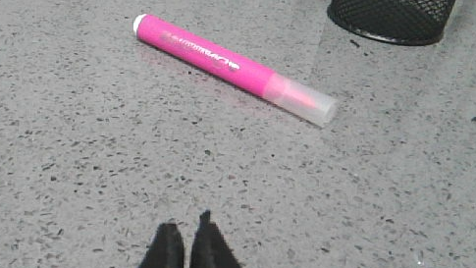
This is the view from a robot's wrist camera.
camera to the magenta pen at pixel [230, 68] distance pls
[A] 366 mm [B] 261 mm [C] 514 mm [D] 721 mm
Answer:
[B] 261 mm
